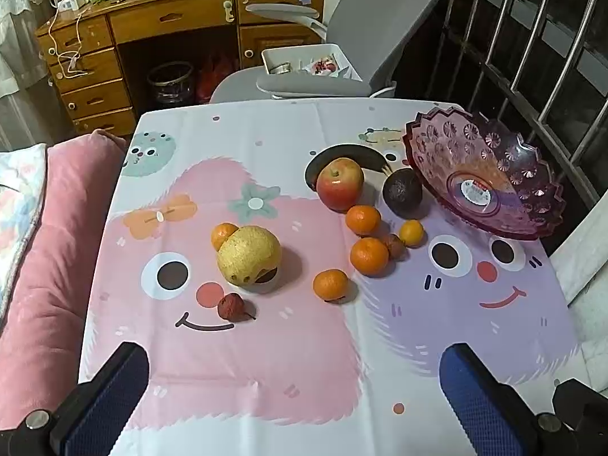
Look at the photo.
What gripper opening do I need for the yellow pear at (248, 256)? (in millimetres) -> 72 mm
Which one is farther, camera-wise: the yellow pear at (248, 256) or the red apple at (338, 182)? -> The red apple
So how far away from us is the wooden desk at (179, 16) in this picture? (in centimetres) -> 103.8 cm
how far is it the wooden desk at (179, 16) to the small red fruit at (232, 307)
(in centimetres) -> 118.9 cm
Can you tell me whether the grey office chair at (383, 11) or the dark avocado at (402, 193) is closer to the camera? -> The dark avocado
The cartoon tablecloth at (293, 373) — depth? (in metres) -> 0.357 m
